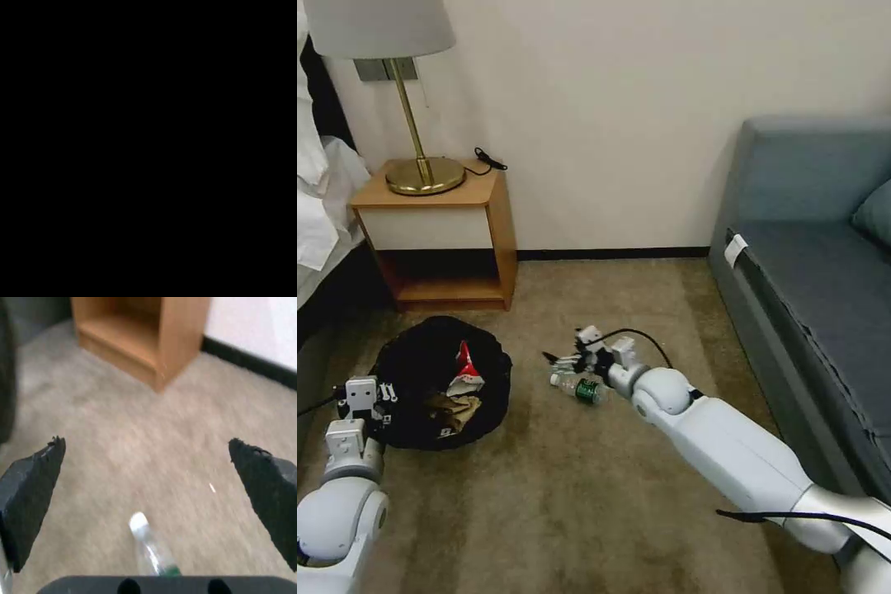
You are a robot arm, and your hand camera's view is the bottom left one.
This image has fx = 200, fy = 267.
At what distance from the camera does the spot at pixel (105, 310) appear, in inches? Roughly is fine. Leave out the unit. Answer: 33
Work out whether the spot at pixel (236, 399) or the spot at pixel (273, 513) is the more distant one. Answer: spot at pixel (236, 399)
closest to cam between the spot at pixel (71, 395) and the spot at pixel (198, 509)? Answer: spot at pixel (198, 509)
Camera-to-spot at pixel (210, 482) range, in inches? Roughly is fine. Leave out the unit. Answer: 18
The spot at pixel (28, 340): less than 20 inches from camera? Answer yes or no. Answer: No
